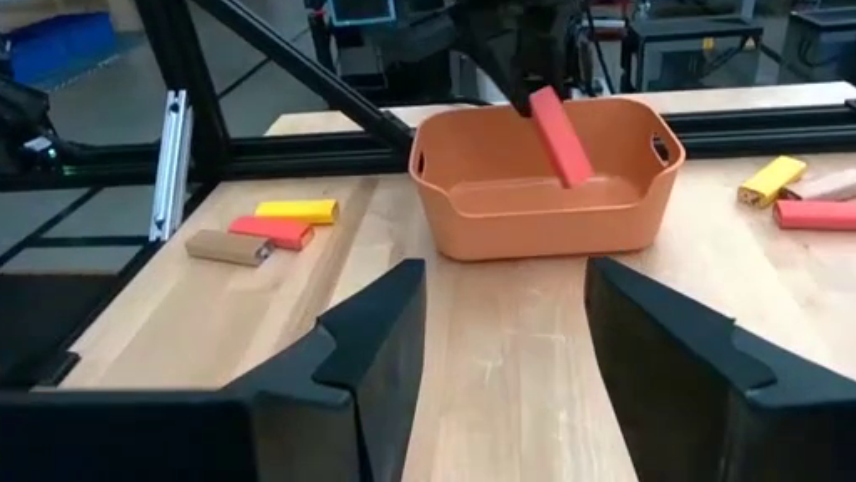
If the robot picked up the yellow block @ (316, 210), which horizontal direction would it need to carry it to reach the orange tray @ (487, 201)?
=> right
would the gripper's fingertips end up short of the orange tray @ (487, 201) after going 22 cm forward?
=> yes
